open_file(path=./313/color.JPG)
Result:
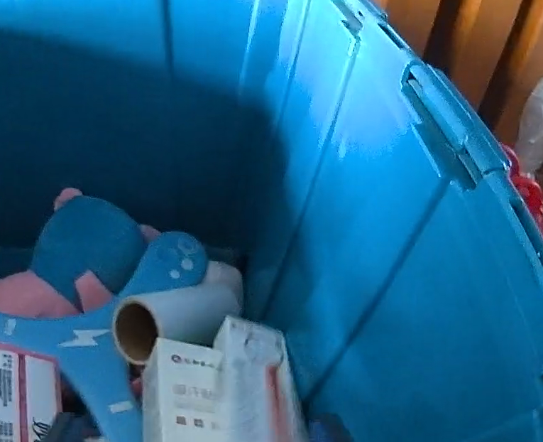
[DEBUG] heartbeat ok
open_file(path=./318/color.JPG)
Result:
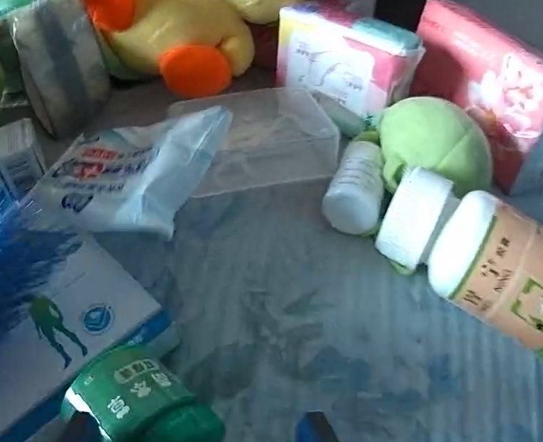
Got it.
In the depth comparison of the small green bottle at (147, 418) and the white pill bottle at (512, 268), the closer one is the small green bottle.
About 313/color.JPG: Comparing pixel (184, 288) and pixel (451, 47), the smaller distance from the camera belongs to pixel (184, 288).
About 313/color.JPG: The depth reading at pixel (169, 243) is 36 cm.
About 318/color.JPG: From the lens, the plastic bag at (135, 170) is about 17 cm away.
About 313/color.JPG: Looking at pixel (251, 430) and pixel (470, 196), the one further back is pixel (251, 430).
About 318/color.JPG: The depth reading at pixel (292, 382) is 15 cm.
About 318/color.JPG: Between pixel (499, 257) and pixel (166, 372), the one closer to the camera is pixel (166, 372).
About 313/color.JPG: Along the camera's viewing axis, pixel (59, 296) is 31 cm out.
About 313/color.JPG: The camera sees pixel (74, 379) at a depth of 23 cm.
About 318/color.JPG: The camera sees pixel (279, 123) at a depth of 23 cm.
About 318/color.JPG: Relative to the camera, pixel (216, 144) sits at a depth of 18 cm.
